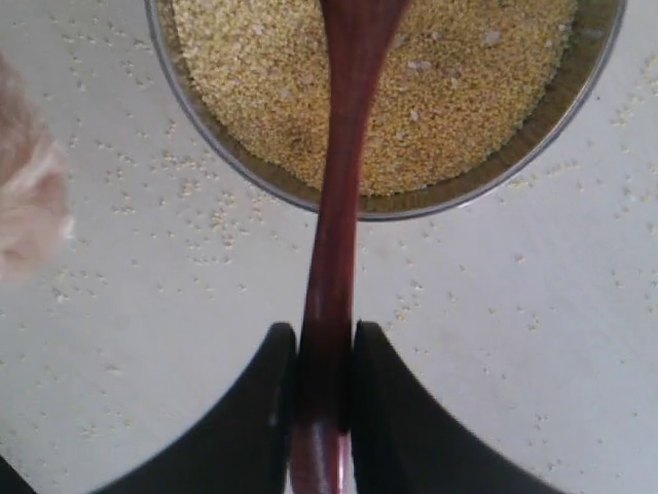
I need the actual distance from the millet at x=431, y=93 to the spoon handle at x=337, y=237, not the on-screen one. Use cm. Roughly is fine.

about 9 centimeters

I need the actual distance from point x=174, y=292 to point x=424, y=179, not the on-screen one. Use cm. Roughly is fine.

about 14 centimeters

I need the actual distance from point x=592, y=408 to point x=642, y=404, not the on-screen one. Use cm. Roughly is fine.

about 2 centimeters

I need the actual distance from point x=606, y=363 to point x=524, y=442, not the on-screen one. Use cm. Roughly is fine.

about 6 centimeters

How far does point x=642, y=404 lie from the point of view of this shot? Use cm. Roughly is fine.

about 24 centimeters

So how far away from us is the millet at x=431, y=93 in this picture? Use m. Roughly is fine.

about 0.18 meters

